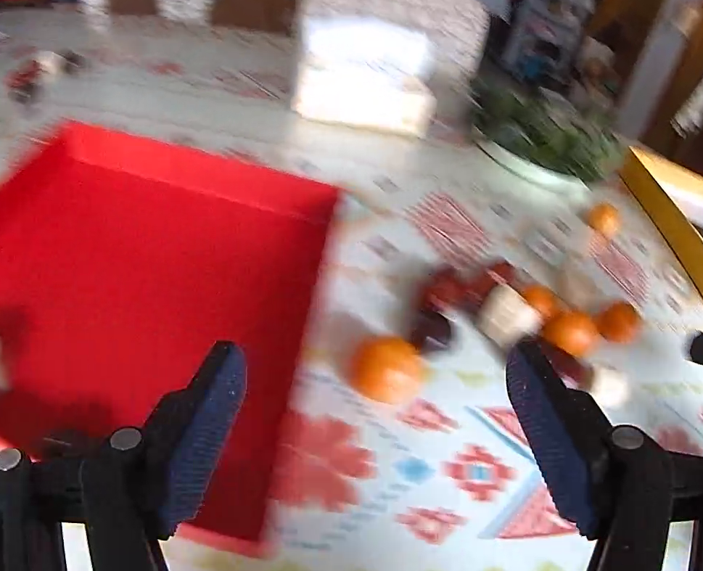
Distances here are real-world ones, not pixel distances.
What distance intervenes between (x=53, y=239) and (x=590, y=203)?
53.1 cm

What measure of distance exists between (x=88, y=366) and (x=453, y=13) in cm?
96.5

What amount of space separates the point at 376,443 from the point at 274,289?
11.1cm

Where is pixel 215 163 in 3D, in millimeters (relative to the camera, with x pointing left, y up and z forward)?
(98, 84, 298)

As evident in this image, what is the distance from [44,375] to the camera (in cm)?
18.8

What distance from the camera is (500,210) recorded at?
40.4cm

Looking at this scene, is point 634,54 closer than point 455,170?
No

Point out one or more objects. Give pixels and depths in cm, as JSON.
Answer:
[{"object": "red tray", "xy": [125, 247], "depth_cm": 26.2}]

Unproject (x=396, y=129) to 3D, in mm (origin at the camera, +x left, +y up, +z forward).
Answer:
(-48, 167, 457)

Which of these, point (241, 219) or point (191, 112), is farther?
point (191, 112)

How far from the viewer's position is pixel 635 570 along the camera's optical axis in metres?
0.044

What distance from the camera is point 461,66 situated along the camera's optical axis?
2.962ft

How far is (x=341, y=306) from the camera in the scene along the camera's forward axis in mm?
277

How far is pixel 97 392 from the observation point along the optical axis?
0.194m

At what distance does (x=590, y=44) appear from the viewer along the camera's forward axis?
304.4 centimetres

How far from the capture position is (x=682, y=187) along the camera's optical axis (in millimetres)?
568

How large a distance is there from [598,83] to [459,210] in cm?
347.3

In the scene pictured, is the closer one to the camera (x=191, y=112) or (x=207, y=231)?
(x=207, y=231)
